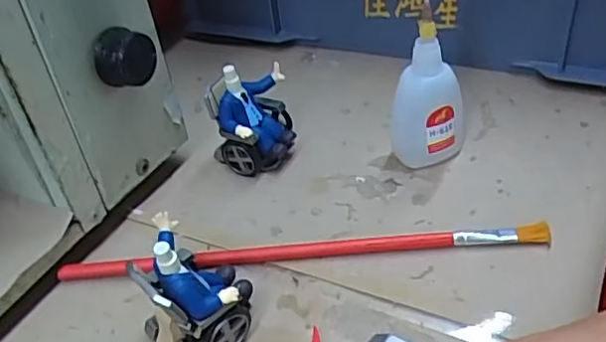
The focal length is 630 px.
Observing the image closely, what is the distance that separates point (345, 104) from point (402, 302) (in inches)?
7.28

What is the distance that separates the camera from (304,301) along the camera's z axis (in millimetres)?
316

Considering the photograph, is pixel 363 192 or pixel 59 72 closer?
pixel 59 72

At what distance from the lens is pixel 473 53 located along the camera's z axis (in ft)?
1.51

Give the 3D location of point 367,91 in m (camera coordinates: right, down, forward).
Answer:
(0.047, -0.058, 0.461)

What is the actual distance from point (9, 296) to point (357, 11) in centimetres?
31.6

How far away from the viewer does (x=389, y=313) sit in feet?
1.00

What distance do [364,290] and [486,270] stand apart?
63 millimetres

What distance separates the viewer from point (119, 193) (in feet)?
1.21

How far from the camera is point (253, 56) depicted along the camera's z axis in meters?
0.54

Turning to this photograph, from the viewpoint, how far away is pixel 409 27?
18.73 inches

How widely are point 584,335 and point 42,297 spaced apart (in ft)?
0.88

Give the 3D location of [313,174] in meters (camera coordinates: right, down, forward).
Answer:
(0.007, 0.002, 0.397)

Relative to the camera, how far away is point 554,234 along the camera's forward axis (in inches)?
12.88

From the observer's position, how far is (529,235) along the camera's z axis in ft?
1.08

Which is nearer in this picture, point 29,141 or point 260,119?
point 29,141

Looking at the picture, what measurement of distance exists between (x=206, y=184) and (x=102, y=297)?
0.10 m

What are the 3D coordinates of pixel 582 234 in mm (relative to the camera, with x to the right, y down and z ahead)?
(147, 33, 329)

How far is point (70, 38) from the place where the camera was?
0.32 meters

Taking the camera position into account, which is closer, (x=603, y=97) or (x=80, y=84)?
(x=80, y=84)

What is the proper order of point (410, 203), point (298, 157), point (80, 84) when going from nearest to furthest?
point (80, 84) → point (410, 203) → point (298, 157)

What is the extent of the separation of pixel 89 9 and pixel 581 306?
289mm

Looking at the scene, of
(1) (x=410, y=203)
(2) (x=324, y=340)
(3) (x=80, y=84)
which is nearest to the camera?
(2) (x=324, y=340)
